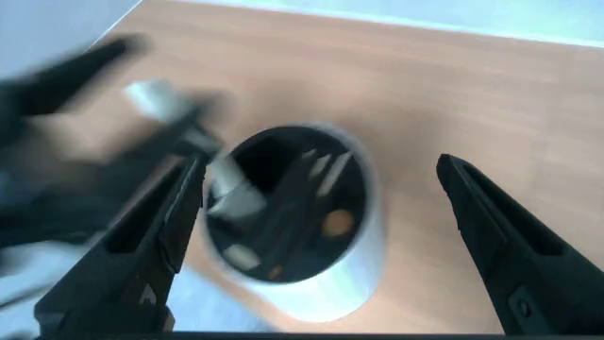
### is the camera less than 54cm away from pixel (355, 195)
yes

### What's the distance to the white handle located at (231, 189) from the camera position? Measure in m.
0.268m from the camera.

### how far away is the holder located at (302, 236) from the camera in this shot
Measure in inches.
Its depth is about 9.2in.

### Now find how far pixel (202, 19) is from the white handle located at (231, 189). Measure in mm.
The distance is about 787mm.

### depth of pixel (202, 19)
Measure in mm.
Its depth is about 877mm.

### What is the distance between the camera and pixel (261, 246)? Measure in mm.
Approximately 237mm.

